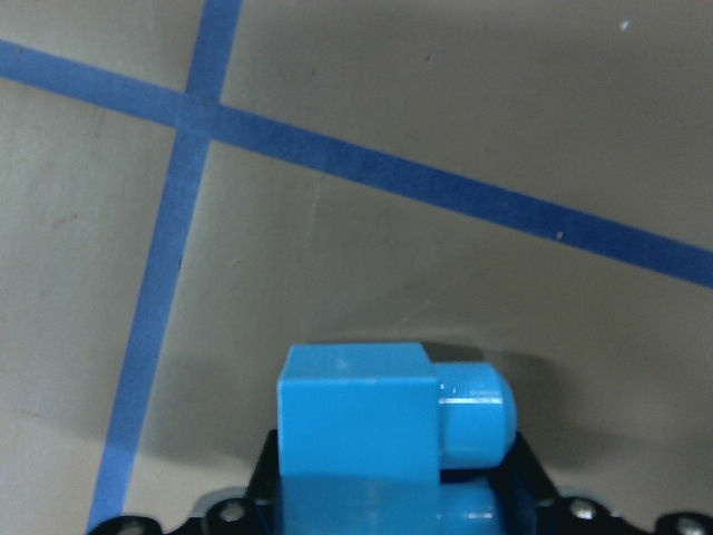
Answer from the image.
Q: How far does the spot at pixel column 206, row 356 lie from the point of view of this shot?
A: 15.3cm.
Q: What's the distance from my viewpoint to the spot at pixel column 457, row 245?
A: 14.7cm.
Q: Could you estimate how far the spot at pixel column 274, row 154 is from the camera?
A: 14.5cm.
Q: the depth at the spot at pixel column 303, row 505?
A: 12.1cm.
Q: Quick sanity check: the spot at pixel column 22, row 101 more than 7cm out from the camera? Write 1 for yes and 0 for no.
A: 1
